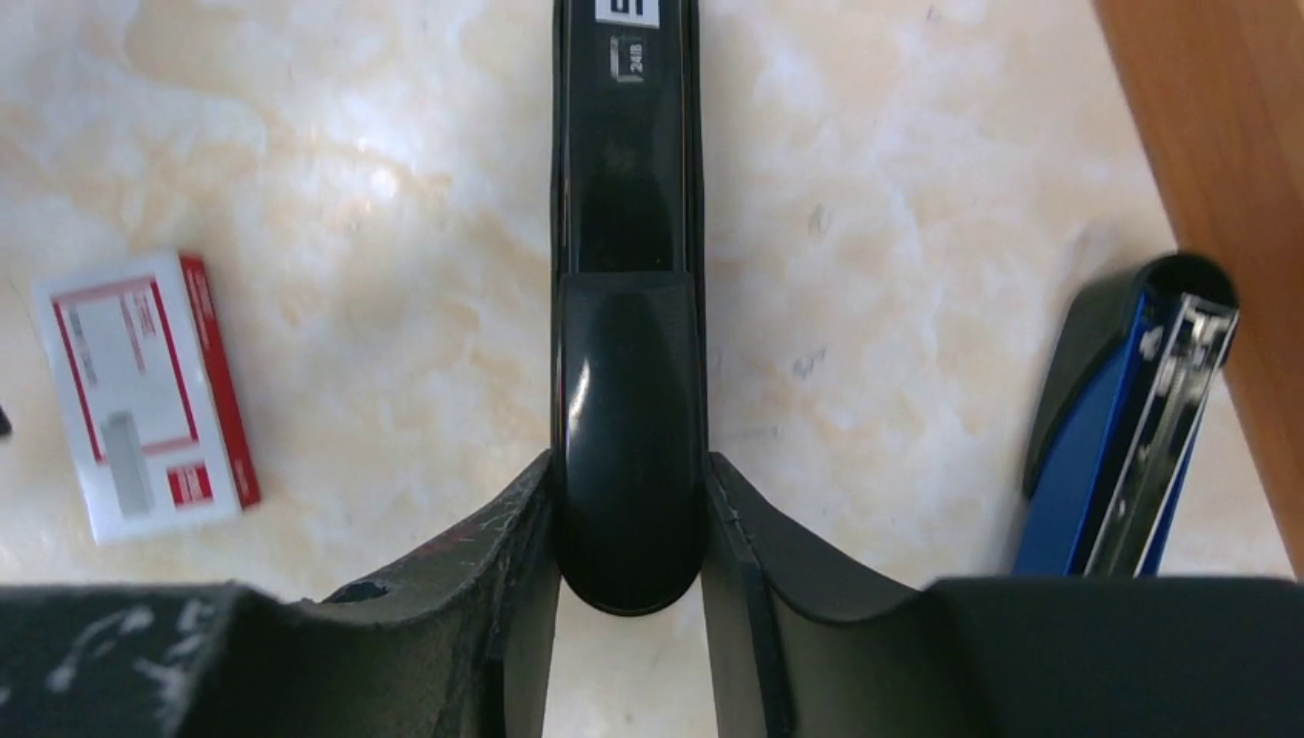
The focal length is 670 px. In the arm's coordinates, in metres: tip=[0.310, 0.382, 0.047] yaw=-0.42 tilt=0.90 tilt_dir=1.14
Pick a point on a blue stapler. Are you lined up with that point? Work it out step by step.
Blue stapler: at (1147, 331)
Where the gripper would land, going straight down: (634, 465)
Error right in the image ≈ 0.119 m
Error up in the image ≈ 0.031 m
Image right, in the arm's axes = (cos(yaw), sin(yaw)) = (cos(-0.42), sin(-0.42)) = (0.913, -0.408)
Image up, in the arm's axes = (-sin(yaw), cos(yaw)) = (0.408, 0.913)
Move = error right × image right + error up × image up = 0.119 × (0.913, -0.408) + 0.031 × (0.408, 0.913) = (0.121, -0.020) m
Goal = tip + move = (0.310, 0.382) + (0.121, -0.020) = (0.431, 0.362) m
Distance to move = √(0.121² + (-0.020)²) = 0.123 m
Lined up (within 0.02 m)? 0.123 ≥ 0.02, so no
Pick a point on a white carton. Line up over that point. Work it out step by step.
White carton: at (123, 314)
Where the gripper would land, going straight down: (634, 465)
Error right in the image ≈ -0.127 m
Error up in the image ≈ 0.034 m
Image right, in the arm's axes = (cos(yaw), sin(yaw)) = (cos(-0.42), sin(-0.42)) = (0.913, -0.408)
Image up, in the arm's axes = (-sin(yaw), cos(yaw)) = (0.408, 0.913)
Move = error right × image right + error up × image up = -0.127 × (0.913, -0.408) + 0.034 × (0.408, 0.913) = (-0.102, 0.083) m
Goal = tip + move = (0.310, 0.382) + (-0.102, 0.083) = (0.208, 0.465) m
Distance to move = √((-0.102)² + 0.083²) = 0.132 m
Lined up before the move (within 0.02 m)? 0.132 ≥ 0.02, so no
